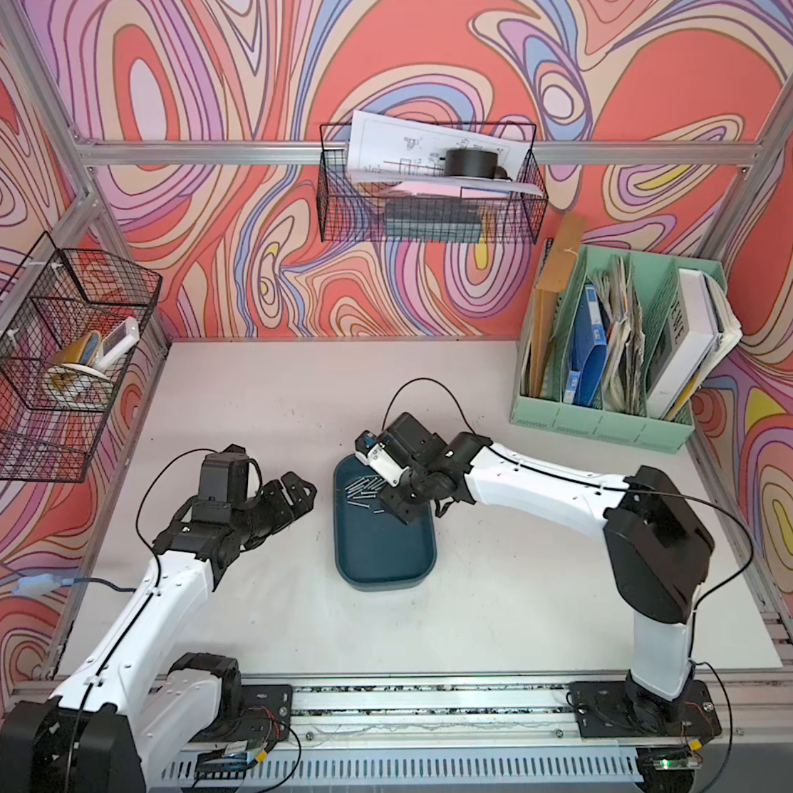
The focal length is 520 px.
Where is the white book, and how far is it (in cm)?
(705, 324), 88.4 cm
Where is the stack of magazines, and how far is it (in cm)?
(624, 392), 101.8 cm
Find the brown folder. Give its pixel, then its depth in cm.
(561, 262), 87.9 cm
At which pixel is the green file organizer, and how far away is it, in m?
(594, 345), 0.919 m
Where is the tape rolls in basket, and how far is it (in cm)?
(93, 353), 77.0 cm
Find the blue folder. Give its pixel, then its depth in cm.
(581, 385), 99.8 cm
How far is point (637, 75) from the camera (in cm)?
84.2
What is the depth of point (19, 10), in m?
0.75
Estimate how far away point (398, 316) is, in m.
1.23
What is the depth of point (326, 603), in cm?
85.3
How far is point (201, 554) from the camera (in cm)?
56.8
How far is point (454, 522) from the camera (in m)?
0.94
